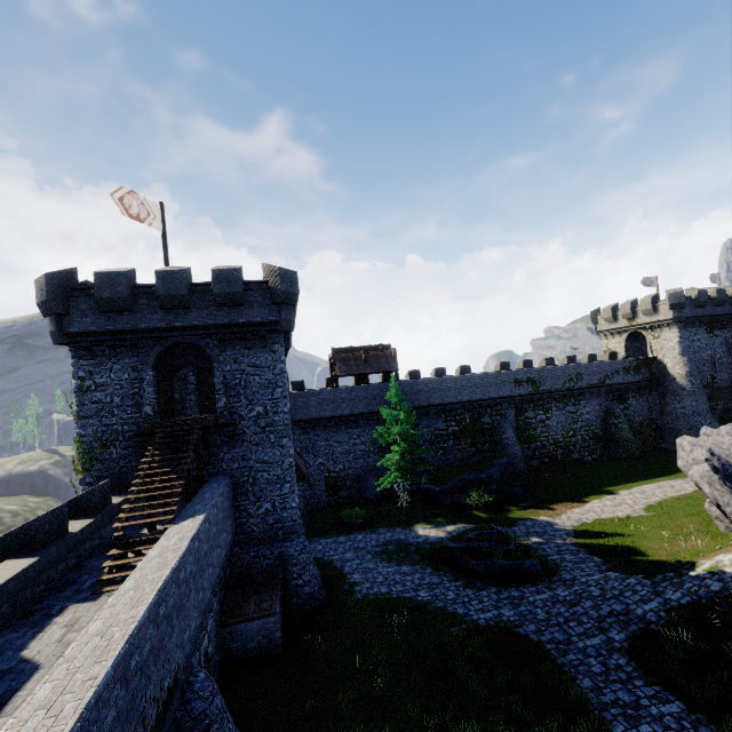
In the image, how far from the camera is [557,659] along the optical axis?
13062 mm

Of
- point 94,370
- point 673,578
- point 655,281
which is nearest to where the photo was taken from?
point 673,578

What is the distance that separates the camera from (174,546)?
10047mm

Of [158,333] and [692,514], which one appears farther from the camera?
[692,514]

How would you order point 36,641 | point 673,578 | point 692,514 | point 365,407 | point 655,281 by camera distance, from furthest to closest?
point 655,281
point 365,407
point 692,514
point 673,578
point 36,641

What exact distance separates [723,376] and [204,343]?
170 ft

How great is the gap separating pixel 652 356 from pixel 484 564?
36.6 meters

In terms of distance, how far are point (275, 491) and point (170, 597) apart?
413 inches

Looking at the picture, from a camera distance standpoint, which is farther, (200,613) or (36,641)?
(200,613)

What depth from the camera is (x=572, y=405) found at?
129 feet

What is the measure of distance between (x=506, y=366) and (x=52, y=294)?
39.7 metres

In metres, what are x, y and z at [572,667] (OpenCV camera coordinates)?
(7.14, 10.43, 12.66)

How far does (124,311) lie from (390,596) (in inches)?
737

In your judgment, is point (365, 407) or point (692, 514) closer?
point (692, 514)

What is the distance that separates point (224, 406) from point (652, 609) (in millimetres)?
19999

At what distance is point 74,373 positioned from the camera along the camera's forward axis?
17.3m

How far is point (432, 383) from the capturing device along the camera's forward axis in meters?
35.5

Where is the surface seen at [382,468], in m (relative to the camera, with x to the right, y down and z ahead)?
(1.56, 9.66, 34.53)

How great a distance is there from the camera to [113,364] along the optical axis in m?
17.6

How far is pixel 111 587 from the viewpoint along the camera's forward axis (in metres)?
10.1

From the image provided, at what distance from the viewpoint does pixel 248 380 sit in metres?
18.9

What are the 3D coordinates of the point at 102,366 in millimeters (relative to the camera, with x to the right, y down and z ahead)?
(-12594, 27, 17484)

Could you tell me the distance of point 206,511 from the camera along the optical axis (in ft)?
41.7
